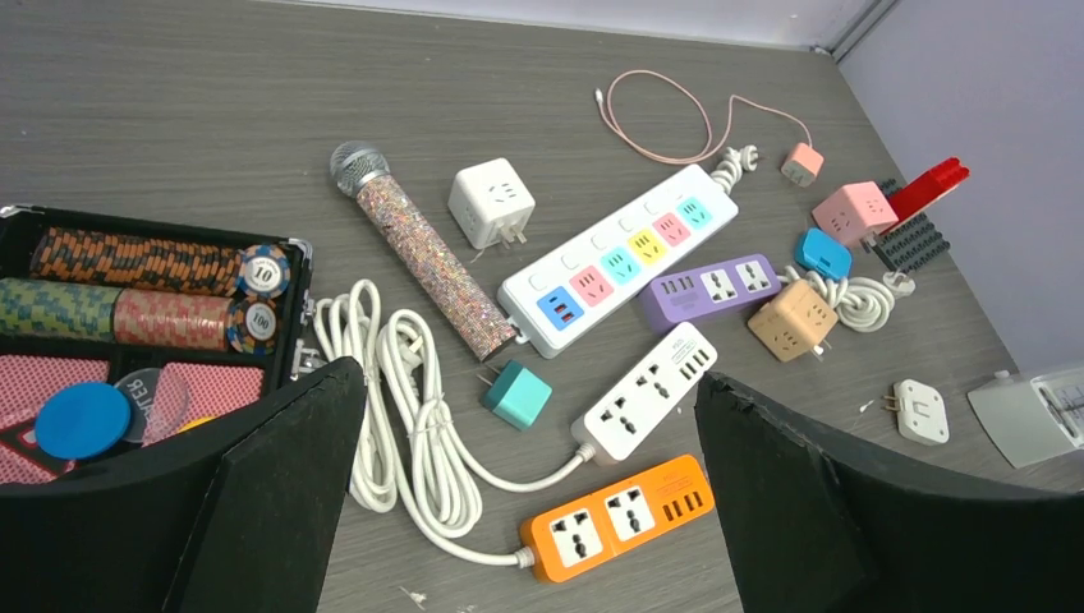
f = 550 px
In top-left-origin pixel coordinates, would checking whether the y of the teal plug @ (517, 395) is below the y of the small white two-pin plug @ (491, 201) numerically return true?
no
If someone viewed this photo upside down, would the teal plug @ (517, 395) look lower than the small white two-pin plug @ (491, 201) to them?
no
